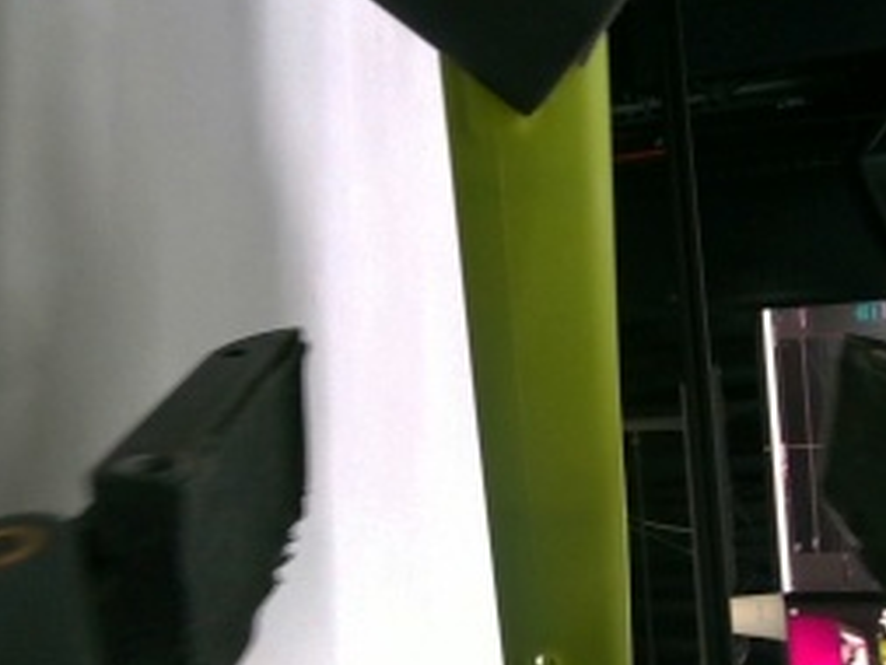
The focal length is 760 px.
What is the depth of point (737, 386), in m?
1.541
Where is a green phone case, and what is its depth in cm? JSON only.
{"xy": [534, 169], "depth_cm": 6.1}
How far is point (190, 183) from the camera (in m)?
0.169
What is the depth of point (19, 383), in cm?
12.3
